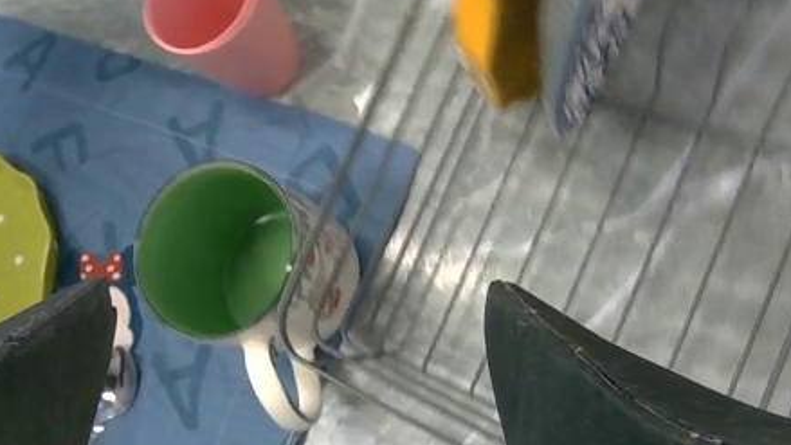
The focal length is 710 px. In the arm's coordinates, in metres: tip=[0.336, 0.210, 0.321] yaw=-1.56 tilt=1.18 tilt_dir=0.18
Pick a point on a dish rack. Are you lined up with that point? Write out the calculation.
Dish rack: pixel (700, 222)
Spot straight below the gripper: (505, 372)
Gap right in the image: about 0.116 m
Gap up in the image: about 0.083 m
Image right, in the arm's axes = (cos(yaw), sin(yaw)) = (cos(-1.56), sin(-1.56)) = (0.011, -1.000)
Image up, in the arm's axes = (-sin(yaw), cos(yaw)) = (1.000, 0.011)
Move = gap right * image right + gap up * image up = 0.116 * (0.011, -1.000) + 0.083 * (1.000, 0.011) = (0.084, -0.115) m
Target = tip + move = (0.336, 0.210) + (0.084, -0.115) = (0.420, 0.095) m
Length of the move = sqrt(0.084^2 + (-0.115)^2) = 0.142 m
Lined up (within 0.02 m)? 0.142 >= 0.02, so no
